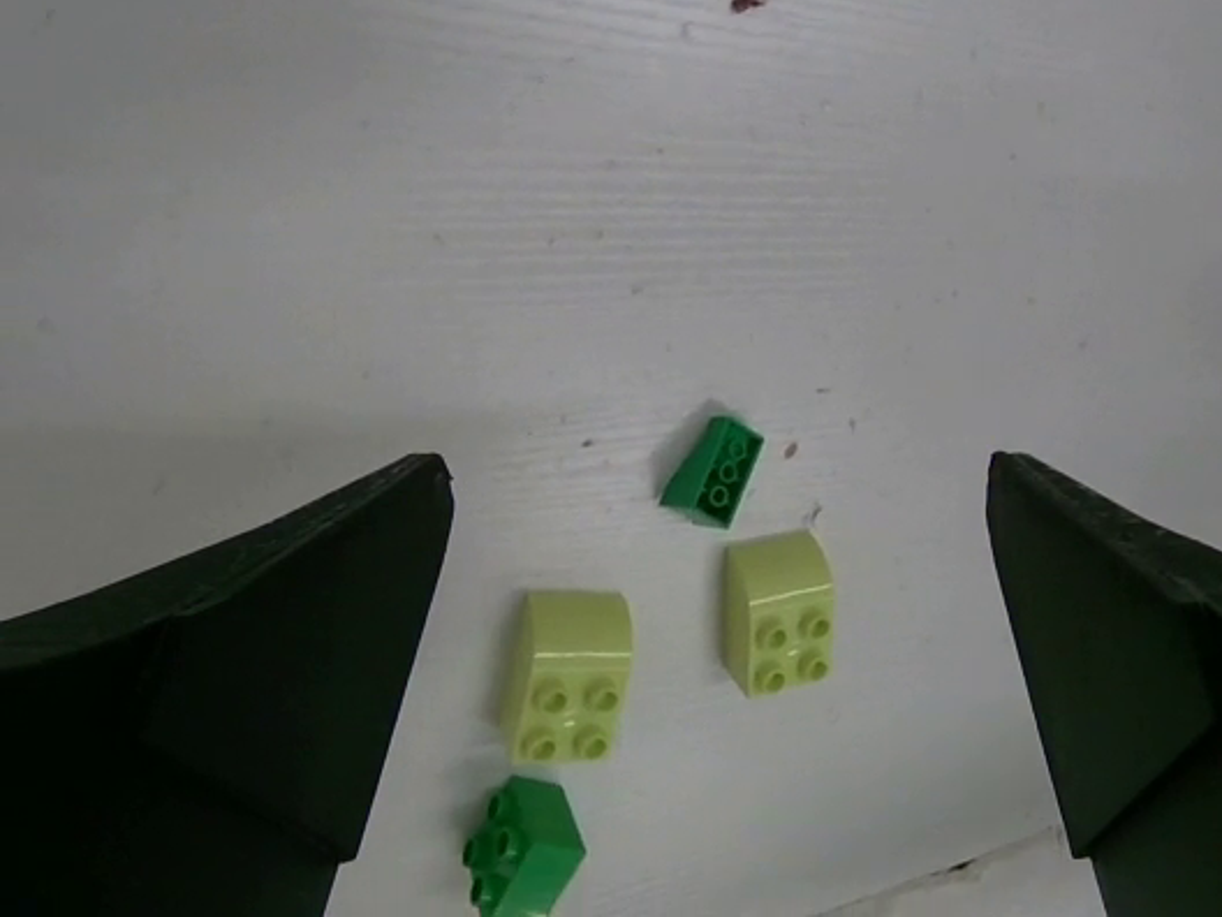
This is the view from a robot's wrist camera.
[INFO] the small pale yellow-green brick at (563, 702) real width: 1.4in.
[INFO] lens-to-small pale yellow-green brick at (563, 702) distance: 10.5in.
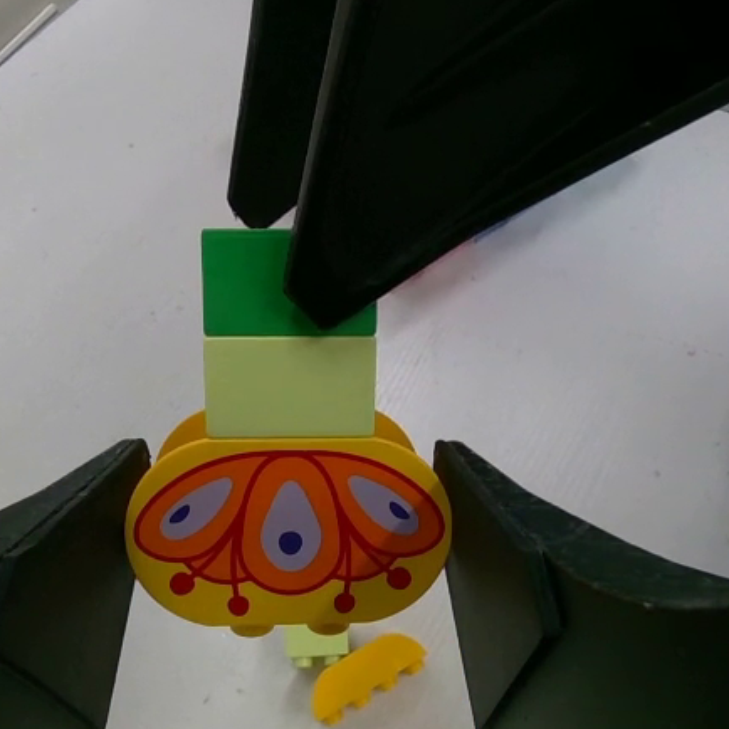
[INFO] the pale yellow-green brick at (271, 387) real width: 0.7in.
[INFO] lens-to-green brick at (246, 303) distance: 4.6in.
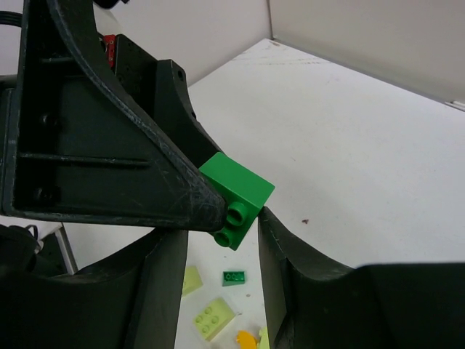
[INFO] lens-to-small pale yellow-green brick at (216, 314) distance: 15.0in.
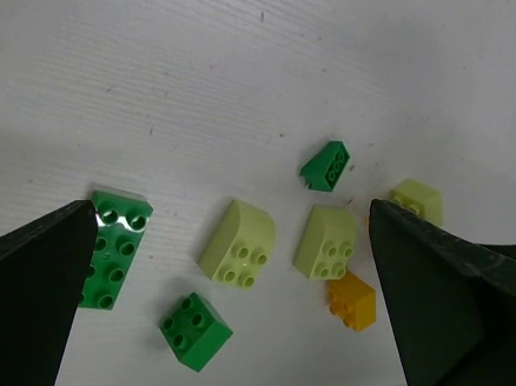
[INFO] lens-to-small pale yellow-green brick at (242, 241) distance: 10.8in.
